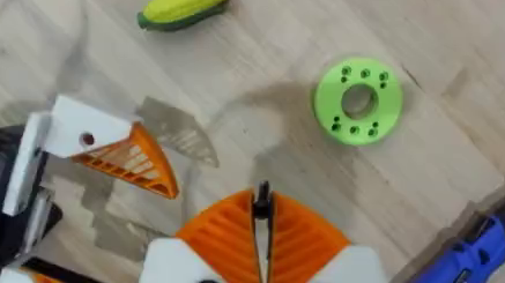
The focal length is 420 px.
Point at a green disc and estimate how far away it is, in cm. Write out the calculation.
Pixel: (361, 128)
Edge pixels: (338, 140), (377, 63)
Size in the image = sqrt((377 - 338)^2 + (140 - 63)^2) = 86 px
Real size: about 8.5 cm
Depth = focal length * real size / size in the image = 420 * 8.5 / 86 = 41.5 cm
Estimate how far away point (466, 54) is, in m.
0.44
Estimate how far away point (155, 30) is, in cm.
43.9
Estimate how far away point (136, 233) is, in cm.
48.3
